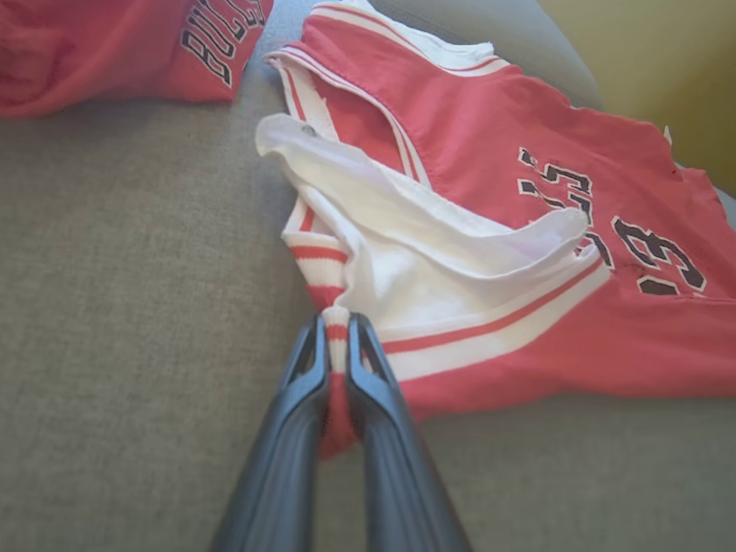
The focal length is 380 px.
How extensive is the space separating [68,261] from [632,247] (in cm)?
28.4

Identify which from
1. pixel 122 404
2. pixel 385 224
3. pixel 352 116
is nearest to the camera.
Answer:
pixel 122 404

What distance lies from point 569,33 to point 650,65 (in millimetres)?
270

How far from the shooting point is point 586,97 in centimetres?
69.9

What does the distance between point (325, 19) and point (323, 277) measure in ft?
0.646

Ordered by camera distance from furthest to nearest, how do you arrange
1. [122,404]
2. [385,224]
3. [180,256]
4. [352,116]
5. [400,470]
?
1. [352,116]
2. [385,224]
3. [180,256]
4. [122,404]
5. [400,470]

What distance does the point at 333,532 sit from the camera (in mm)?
106

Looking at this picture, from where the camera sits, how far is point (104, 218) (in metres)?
0.117

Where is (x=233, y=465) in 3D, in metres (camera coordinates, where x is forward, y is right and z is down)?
(0.101, -0.038, 0.053)

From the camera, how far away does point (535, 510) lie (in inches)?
5.43

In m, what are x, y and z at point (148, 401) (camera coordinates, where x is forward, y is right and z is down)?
(0.099, -0.061, 0.035)

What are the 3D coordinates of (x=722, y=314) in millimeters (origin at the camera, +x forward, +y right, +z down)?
(211, 190, 21)

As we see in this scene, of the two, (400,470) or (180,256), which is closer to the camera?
(400,470)

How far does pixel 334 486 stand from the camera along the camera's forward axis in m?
0.110

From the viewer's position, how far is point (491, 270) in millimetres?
154

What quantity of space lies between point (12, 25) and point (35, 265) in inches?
2.55

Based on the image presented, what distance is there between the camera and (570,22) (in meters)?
0.908

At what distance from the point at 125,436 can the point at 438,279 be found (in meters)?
0.111

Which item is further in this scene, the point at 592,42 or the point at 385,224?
the point at 592,42

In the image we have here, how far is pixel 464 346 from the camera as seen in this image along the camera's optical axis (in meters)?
0.133

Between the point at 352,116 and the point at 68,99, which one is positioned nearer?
the point at 68,99

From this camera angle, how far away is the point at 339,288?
11.2 cm

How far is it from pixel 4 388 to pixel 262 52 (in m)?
0.194
